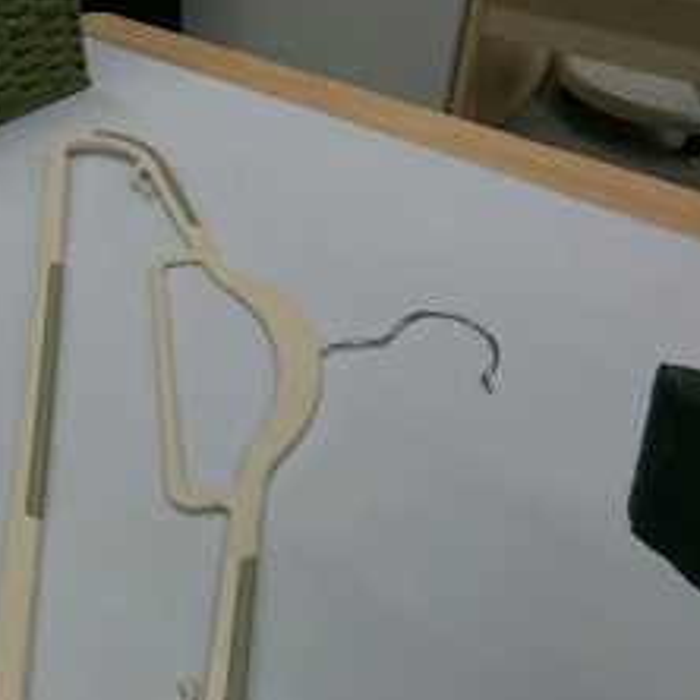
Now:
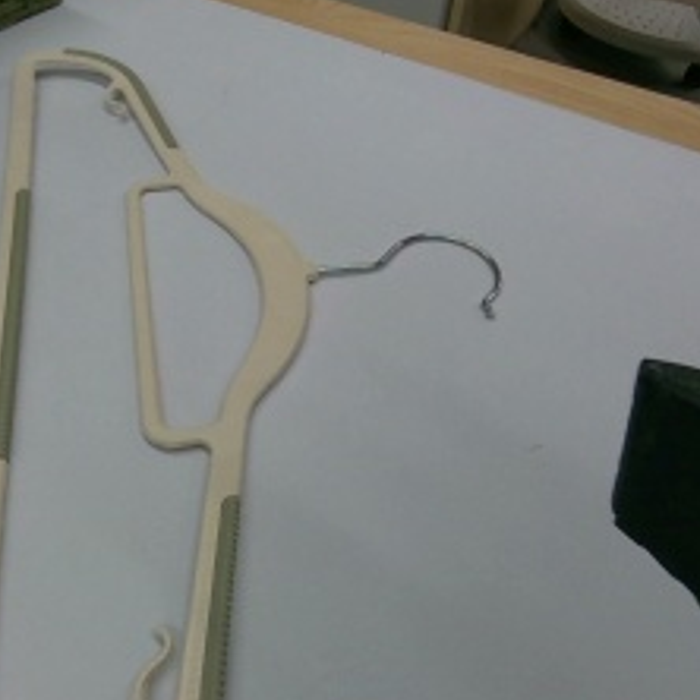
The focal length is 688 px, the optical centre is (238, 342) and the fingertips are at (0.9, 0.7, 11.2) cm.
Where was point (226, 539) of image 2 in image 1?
[244, 598]
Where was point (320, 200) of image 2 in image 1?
[331, 276]
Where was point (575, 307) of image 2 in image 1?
[570, 382]
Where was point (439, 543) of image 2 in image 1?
[447, 601]
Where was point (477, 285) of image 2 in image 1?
[478, 360]
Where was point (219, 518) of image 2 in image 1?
[237, 578]
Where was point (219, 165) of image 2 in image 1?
[237, 243]
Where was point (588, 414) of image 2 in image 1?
[584, 482]
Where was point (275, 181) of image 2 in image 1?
[290, 258]
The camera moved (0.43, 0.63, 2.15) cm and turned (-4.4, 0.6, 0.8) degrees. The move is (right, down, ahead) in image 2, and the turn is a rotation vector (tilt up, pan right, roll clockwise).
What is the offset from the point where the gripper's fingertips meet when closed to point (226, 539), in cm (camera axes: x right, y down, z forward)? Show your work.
In image 1: (244, 598)
Lens distortion: small
With the camera's turn undone = (244, 598) rotated by (4.4, -0.6, -0.8) degrees = (240, 539)
Disparity in x = 240 - 226 = 14 px
Pixels from centre = 240 - 238 = 2 px
Depth = (focal length · move right - pixels from centre · move ahead) / disparity = (688 · 0.43 - 2 · 2.15) / 14 = (295.84 - 4.3) / 14 = 291.54 / 14 = 20.8 cm
Right of the camera = (x - centre x) · depth / focal length = (226 - 238) · 20.8 / 688 = -0.4 cm
Down from the camera = (y - centre y) · depth / focal length = (539 - 342) · 20.8 / 688 = 6.0 cm
Offset = (right, down, depth) - fingertips = (-0.4, 6.0, 20.8) - (0.9, 0.7, 11.2) = (-1.3, 5.3, 9.6) cm
Between the fingers? no
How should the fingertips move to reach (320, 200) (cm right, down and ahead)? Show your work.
In image 1: (331, 276)
Lens distortion: small
With the camera's turn undone = (331, 276) rotated by (4.4, -0.6, -0.8) degrees = (323, 221)
Disparity in y = 221 - 200 = 21 px
Pixels from centre = 221 - 342 = -121 px
Depth = (focal length · move down - pixels from centre · move ahead) / disparity = (688 · 0.63 - (-121) · 2.15) / 21 = (433.44 - (-260.15)) / 21 = 693.59 / 21 = 33.0 cm
Right of the camera = (x - centre x) · depth / focal length = (320 - 238) · 33.0 / 688 = 3.9 cm
Down from the camera = (y - centre y) · depth / focal length = (200 - 342) · 33.0 / 688 = -6.8 cm
Offset = (right, down, depth) - fingertips = (3.9, -6.8, 33.0) - (0.9, 0.7, 11.2) = (3.0, -7.5, 21.8) cm
Between the fingers? no
